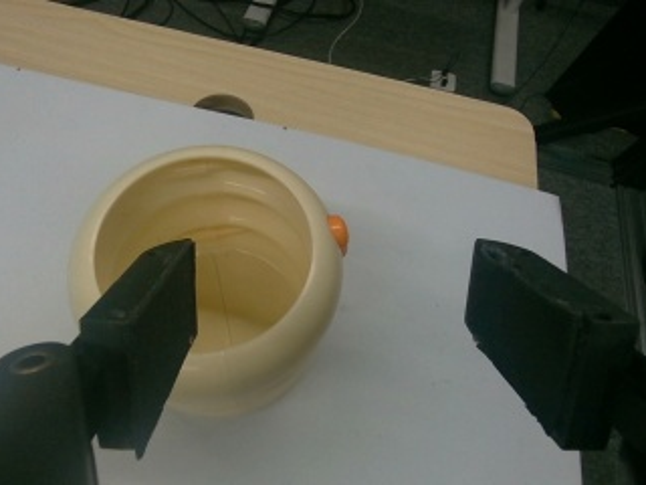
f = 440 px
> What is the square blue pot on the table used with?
The pot on the table is actually round and cream-coloured, and nothing shows what it is used with.
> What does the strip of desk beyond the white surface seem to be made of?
Light wood or wood laminate
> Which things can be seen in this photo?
A round container with an orange bump, two dark gripper fingers, a table with a white top surface and a wood-toned edge, and some cables on the floor.
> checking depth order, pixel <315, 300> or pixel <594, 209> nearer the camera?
pixel <315, 300>
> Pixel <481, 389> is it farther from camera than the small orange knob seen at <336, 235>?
yes
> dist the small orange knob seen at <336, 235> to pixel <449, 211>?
~146 millimeters
